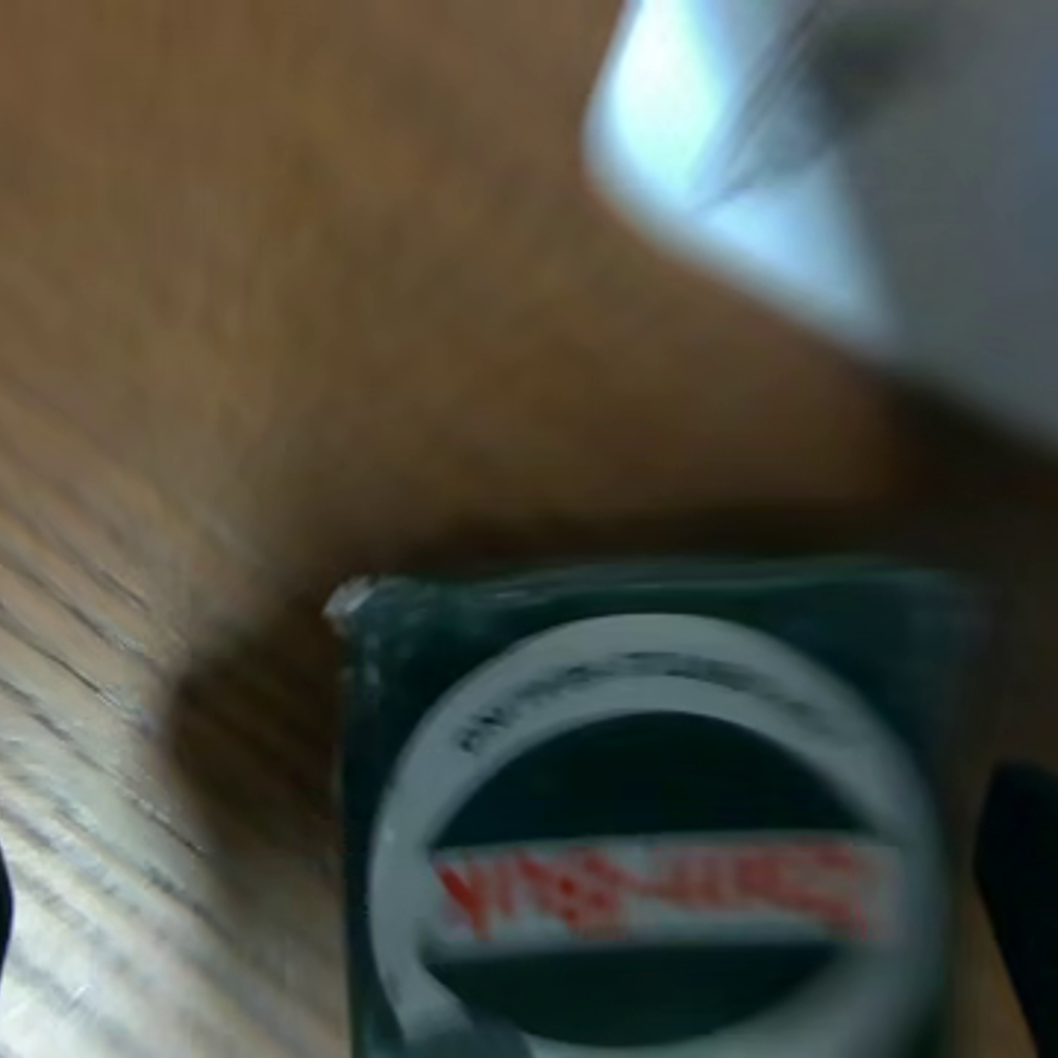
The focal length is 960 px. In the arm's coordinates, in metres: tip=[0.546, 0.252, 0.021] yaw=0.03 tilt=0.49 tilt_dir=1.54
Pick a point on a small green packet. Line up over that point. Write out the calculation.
Small green packet: pixel (645, 868)
Spot straight below the gripper: (462, 874)
Offset right in the picture ≈ 0.017 m
Offset up in the picture ≈ 0.002 m
Picture right, in the arm's axes = (cos(yaw), sin(yaw)) = (cos(0.03), sin(0.03)) = (1.000, 0.030)
Picture up, in the arm's axes = (-sin(yaw), cos(yaw)) = (-0.030, 1.000)
Move = offset right × picture right + offset up × picture up = 0.017 × (1.000, 0.030) + 0.002 × (-0.030, 1.000) = (0.017, 0.003) m
Target = tip + move = (0.546, 0.252) + (0.017, 0.003) = (0.563, 0.255) m
Distance to move = √(0.017² + 0.003²) = 0.017 m
Lined up before the move (within 0.02 m)? 0.017 < 0.02, so yes
